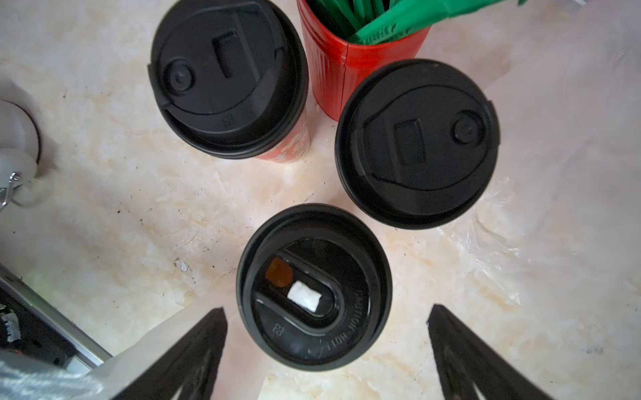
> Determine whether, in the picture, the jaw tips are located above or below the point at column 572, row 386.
Above
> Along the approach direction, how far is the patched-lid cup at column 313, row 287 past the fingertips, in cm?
2.3 cm
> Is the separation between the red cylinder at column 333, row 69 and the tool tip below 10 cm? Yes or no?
No
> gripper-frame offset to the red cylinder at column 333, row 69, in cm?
0.6 cm right; 9.3 cm up; 13.6 cm forward
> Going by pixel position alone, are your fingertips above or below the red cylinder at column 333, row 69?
Below
